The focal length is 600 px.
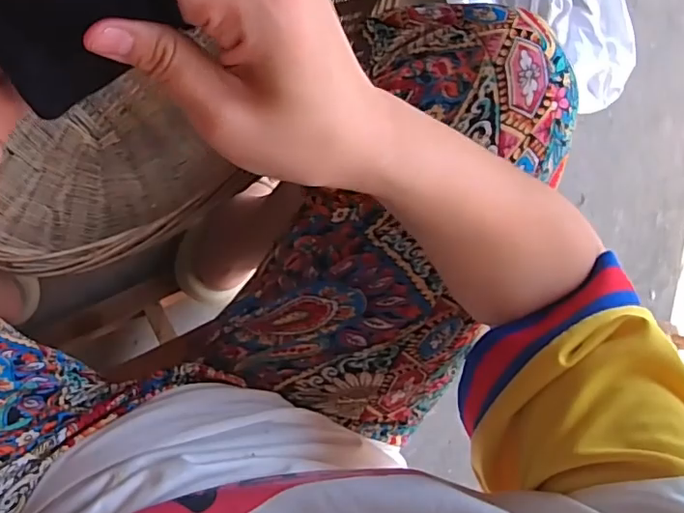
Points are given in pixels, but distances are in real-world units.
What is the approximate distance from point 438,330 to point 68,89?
0.282 m

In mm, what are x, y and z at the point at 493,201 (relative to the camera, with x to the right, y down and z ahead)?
(70, -23, 265)

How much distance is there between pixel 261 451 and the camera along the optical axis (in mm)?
347

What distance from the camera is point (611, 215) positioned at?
1.098m

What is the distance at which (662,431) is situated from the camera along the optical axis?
9.33 inches

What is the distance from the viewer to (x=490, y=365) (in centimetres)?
32.7

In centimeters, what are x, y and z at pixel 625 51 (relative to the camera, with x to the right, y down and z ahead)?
(48.4, -29.7, 84.8)

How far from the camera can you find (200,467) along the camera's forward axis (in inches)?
12.89

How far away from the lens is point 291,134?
193 millimetres

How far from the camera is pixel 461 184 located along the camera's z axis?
0.249 meters

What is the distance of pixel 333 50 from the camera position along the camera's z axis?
188 mm

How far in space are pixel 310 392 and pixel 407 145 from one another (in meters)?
0.236

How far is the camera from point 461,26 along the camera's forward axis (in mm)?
352

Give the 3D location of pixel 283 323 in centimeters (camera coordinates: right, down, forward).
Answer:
(-4.0, 4.6, 41.3)
